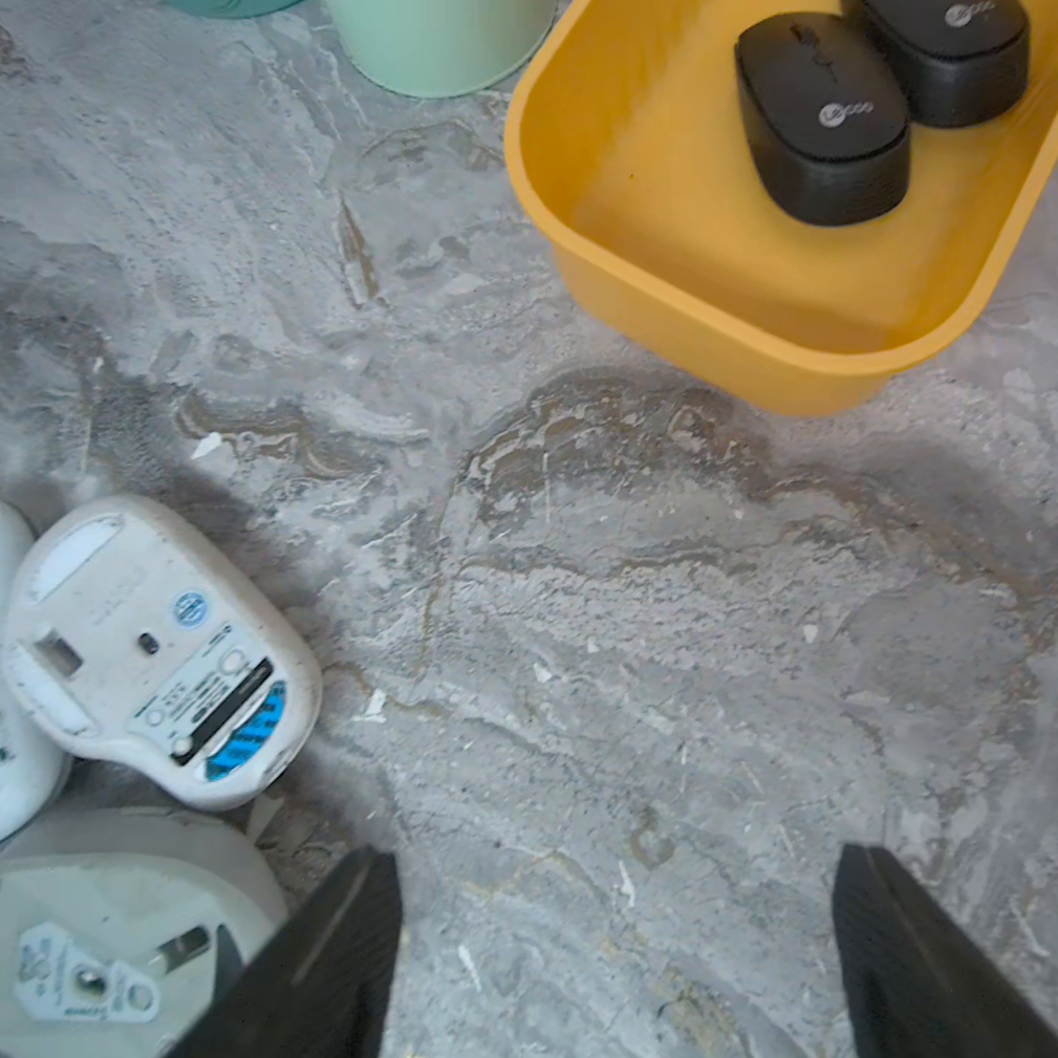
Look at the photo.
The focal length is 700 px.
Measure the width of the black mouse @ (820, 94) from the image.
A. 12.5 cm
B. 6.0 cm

B

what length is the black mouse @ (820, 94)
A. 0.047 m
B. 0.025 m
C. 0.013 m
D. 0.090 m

D

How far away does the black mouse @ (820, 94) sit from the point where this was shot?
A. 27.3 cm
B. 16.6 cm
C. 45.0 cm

A

